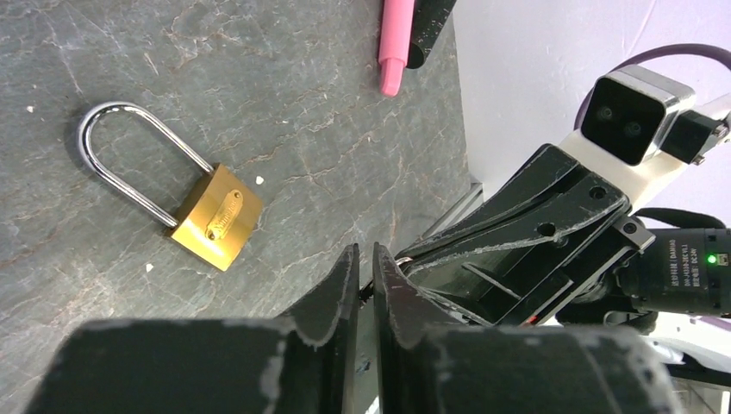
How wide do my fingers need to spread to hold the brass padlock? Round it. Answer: Best guess: 4 cm.
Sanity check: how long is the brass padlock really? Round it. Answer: I'd put the brass padlock at 11 cm.
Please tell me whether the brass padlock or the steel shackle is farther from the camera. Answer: The brass padlock.
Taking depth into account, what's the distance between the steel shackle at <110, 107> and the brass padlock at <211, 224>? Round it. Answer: Roughly 8 cm in a straight line.
